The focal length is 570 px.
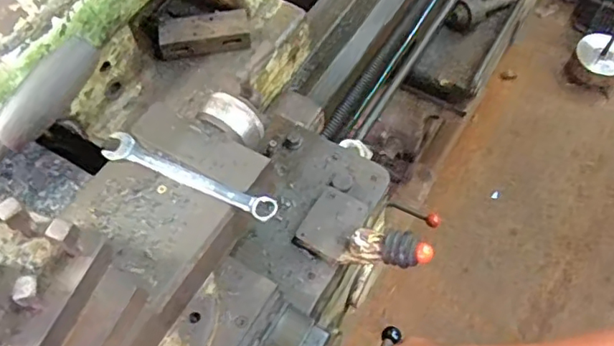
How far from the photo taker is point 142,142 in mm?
561

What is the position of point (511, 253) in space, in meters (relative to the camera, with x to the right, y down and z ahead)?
(0.557, 0.218, 1.544)

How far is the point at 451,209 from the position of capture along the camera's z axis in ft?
5.308

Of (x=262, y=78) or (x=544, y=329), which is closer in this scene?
(x=262, y=78)

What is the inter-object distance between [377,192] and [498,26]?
899 millimetres

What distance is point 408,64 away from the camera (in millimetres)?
1275

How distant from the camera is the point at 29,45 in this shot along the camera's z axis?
0.519 meters

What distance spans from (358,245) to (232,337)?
6.16 inches

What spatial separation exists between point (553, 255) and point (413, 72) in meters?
0.657

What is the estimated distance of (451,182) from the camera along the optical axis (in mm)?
1629

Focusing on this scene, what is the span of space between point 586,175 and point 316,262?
129.9 cm

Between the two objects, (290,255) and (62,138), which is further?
(62,138)

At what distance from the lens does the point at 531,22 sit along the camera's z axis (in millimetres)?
1863

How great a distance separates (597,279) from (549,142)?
428 mm

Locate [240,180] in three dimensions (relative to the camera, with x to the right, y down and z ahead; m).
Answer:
(-0.063, 0.007, 0.540)

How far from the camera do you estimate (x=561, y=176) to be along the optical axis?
1.649 m

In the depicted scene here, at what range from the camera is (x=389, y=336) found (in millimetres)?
807

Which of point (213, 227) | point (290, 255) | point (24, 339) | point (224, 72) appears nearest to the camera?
point (24, 339)

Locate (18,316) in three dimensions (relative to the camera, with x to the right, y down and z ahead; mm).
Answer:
(-179, 89, 361)

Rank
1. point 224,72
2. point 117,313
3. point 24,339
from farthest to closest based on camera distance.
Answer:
point 224,72
point 117,313
point 24,339

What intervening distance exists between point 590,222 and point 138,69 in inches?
53.66

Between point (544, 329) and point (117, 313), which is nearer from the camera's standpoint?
point (117, 313)

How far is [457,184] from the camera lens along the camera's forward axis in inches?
64.36
